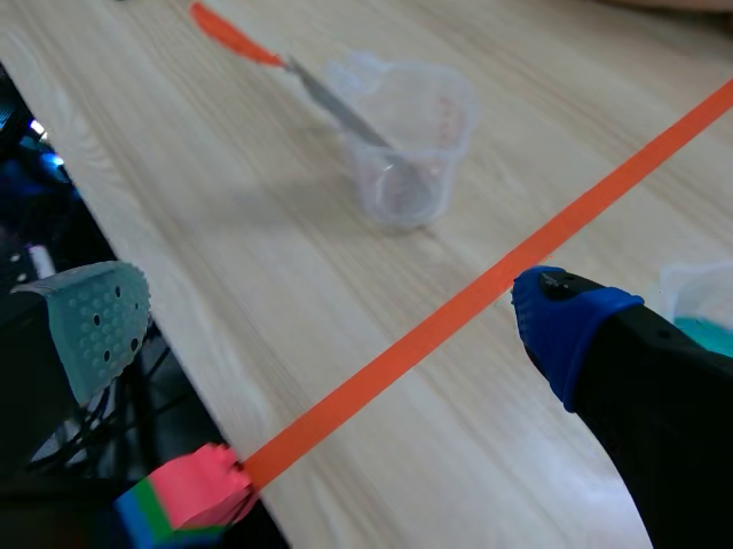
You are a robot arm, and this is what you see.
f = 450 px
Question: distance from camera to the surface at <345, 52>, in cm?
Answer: 43.9

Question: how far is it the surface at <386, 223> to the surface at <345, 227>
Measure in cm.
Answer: 3.3

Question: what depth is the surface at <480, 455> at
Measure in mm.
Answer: 269

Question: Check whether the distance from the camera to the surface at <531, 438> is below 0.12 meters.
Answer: no

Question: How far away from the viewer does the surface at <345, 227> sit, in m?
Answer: 0.347

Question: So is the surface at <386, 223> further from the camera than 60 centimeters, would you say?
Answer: no

